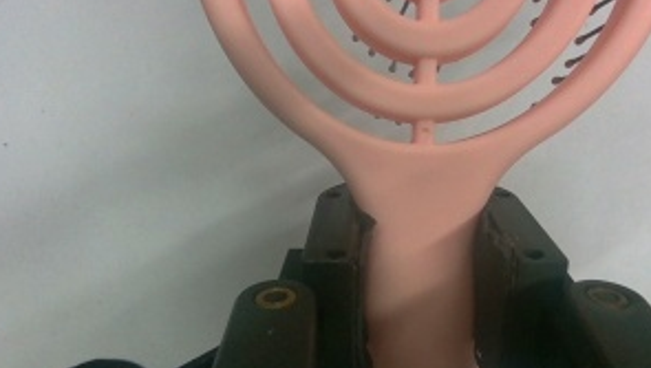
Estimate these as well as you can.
Comparing how far the spot at (248, 31) and the spot at (636, 177) are from the camera, the farther is the spot at (636, 177).
The distance between the lens and the spot at (325, 89) is 16.6 cm.
distance from the spot at (325, 89) to the spot at (248, 31) is roughly 8.9 cm
From the viewpoint of this photo, the spot at (157, 272) is 15.5 cm away.
For the spot at (502, 349) versus the spot at (31, 331), the deeper object is the spot at (31, 331).
Between the spot at (502, 349) and the spot at (497, 9), the distance is 5.5 cm.
The distance from the camera to the spot at (497, 9) is 7.7 cm.
